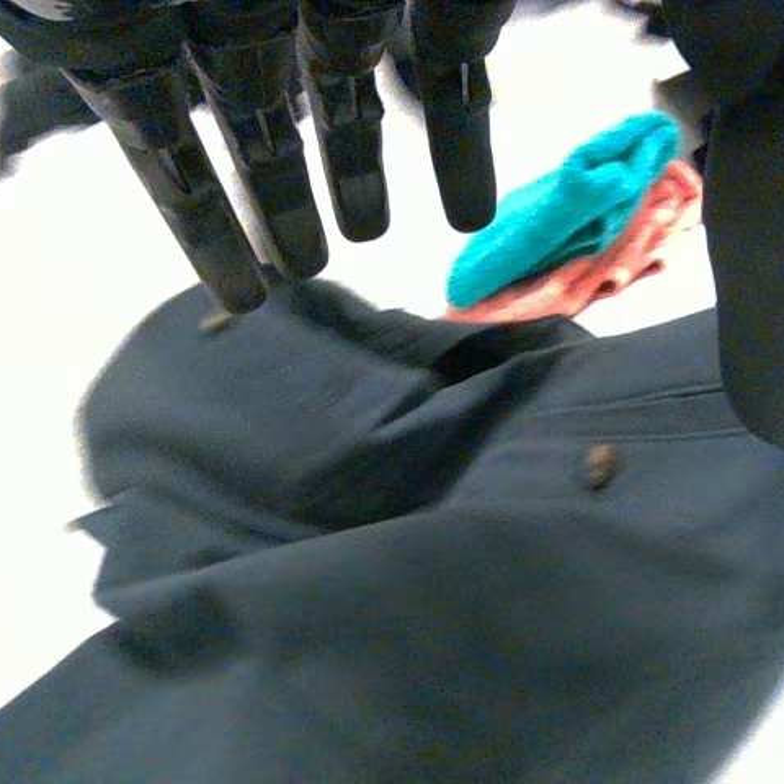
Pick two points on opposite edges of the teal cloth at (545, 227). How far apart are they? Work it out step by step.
True size ≈ 23.8 cm
Endpoints: (446, 294), (677, 140)
Size in the image = √((677 - 446)² + (294 - 140)²) = 278 px
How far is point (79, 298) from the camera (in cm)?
64.4
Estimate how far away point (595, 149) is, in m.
0.48
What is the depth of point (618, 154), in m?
0.49
